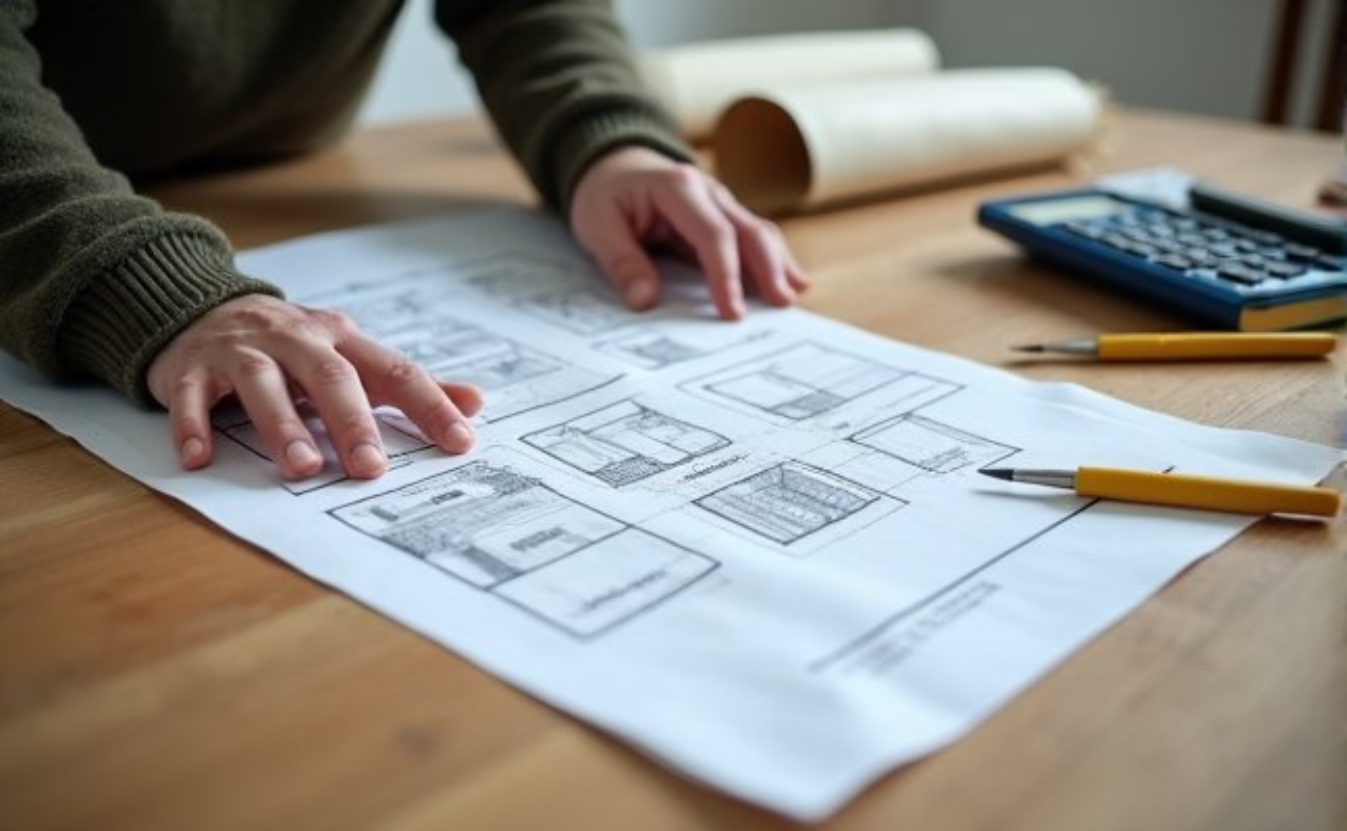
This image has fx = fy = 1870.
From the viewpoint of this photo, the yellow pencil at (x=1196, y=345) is 96 centimetres away.
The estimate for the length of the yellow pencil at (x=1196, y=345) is 16 centimetres.
